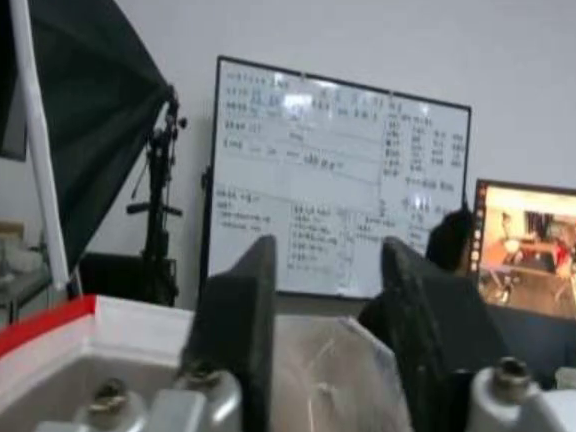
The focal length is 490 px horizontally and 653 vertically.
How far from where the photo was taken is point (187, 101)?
2495mm

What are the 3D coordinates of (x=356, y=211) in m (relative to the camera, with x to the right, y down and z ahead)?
(0.365, -0.015, 2.595)

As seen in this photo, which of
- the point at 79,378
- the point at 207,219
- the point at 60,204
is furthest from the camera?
the point at 207,219

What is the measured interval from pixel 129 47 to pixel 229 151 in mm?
1150

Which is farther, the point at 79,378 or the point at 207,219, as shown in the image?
the point at 207,219

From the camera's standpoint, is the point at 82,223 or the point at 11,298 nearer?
the point at 82,223

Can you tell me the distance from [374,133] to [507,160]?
881mm

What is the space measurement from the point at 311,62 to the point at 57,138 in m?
1.685

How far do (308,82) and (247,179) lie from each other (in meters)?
0.487

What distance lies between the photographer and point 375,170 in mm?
2611

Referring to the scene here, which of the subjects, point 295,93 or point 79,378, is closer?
point 79,378

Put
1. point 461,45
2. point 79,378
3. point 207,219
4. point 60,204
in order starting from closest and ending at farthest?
point 79,378, point 60,204, point 207,219, point 461,45

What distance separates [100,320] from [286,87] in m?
2.222

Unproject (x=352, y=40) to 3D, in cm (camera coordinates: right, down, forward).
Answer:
(35.0, -70.8, 266.9)

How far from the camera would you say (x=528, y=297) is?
1182mm

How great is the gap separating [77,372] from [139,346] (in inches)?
1.63

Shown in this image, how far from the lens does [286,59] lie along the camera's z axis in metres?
2.596

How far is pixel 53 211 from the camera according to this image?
44.00 inches

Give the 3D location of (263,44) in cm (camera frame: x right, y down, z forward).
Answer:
(-12.6, -66.5, 256.9)

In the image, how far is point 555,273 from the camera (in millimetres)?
1162

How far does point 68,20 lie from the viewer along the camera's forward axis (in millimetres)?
1161

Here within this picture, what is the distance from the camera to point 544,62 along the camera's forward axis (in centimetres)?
291.1

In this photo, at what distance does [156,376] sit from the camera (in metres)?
0.324
